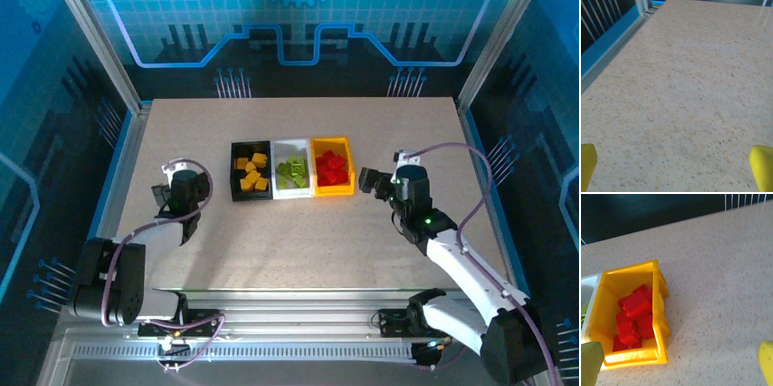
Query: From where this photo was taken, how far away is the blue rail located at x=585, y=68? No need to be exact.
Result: Roughly 36cm.
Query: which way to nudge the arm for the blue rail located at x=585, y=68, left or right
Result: Should be left.
